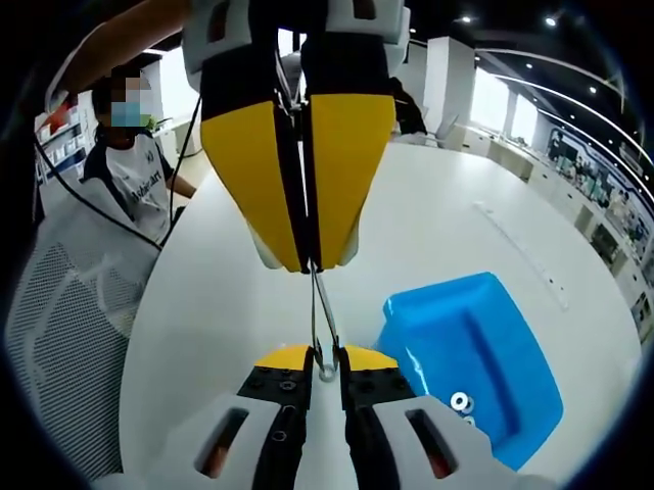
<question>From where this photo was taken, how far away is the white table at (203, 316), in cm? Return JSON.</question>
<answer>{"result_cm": 18}</answer>
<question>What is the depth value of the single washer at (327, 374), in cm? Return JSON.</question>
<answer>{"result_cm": 15}</answer>
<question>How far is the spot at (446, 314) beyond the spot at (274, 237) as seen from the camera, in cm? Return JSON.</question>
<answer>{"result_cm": 12}</answer>
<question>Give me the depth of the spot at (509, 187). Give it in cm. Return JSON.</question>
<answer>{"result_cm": 51}</answer>
